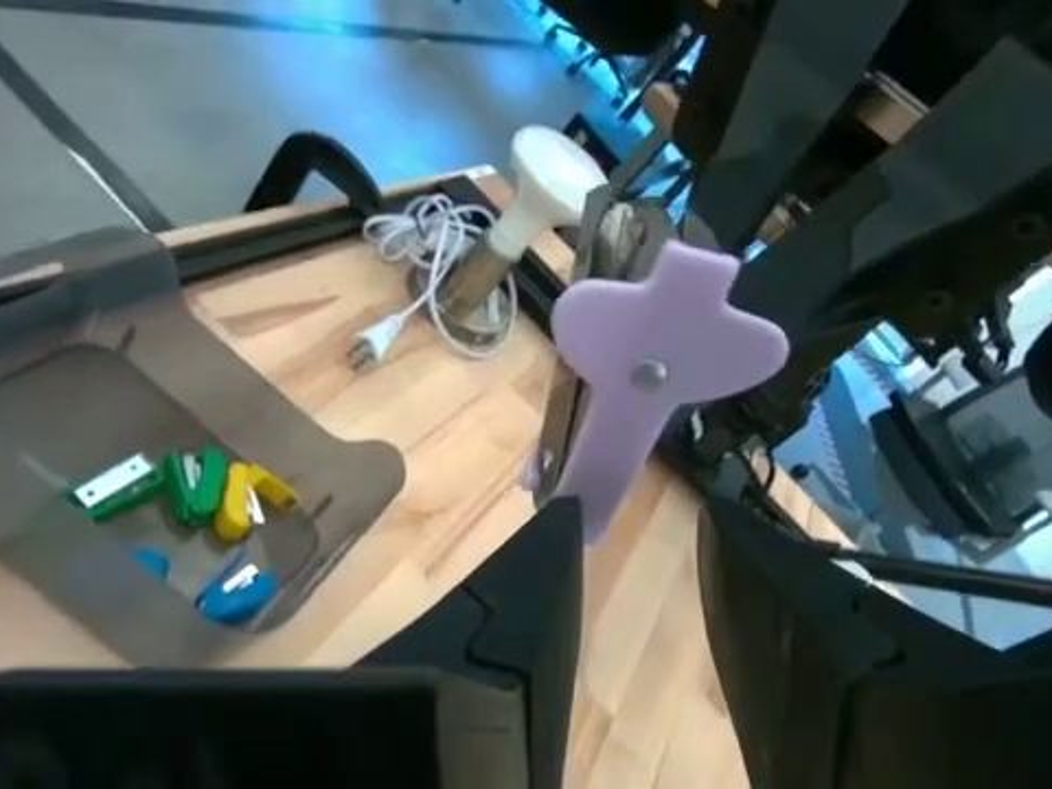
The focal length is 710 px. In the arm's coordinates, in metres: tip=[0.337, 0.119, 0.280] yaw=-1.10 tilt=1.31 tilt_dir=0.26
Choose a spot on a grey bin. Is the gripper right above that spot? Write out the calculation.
Grey bin: pixel (64, 380)
Where the gripper would land: below the picture
Error right in the picture ≈ -0.137 m
Error up in the picture ≈ 0.222 m
Picture right, in the arm's axes = (cos(yaw), sin(yaw)) = (cos(-1.10), sin(-1.10)) = (0.454, -0.891)
Picture up, in the arm's axes = (-sin(yaw), cos(yaw)) = (0.891, 0.454)
Move = error right * picture right + error up * picture up = -0.137 * (0.454, -0.891) + 0.222 * (0.891, 0.454) = (0.136, 0.223) m
New position = tip + move = (0.337, 0.119) + (0.136, 0.223) = (0.473, 0.342) m
Distance to move = sqrt(0.136^2 + 0.223^2) = 0.261 m
Lined up (within 0.02 m)? 0.261 >= 0.02, so no
